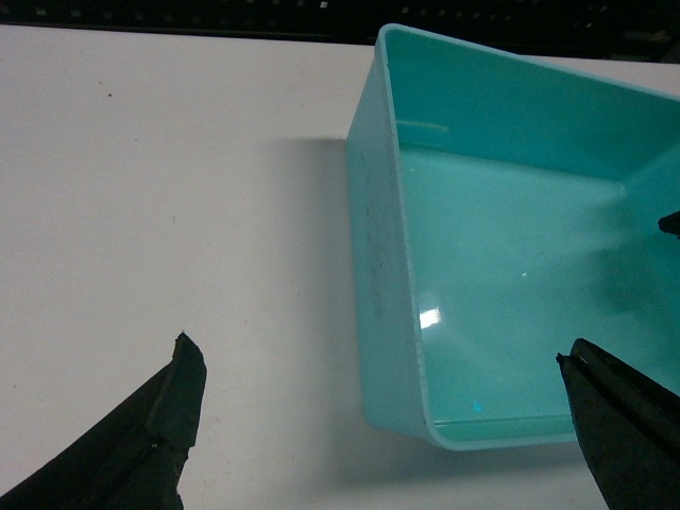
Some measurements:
- The blue box at 511,245 — depth?
a: 354 mm
b: 687 mm
c: 182 mm
- a
- For the spot at pixel 84,400 and the spot at pixel 40,476, how much farther from the camera is the first?
a: 108 mm
b: 165 mm
c: 386 mm
d: 252 mm
- b
- Estimate the distance that separates the blue box at 511,245 and the spot at pixel 107,237.
a: 80 mm
b: 155 mm
c: 297 mm
- c
- Is the spot at pixel 283,182 more distant from the camera than 190 mm?
a: No
b: Yes
- b
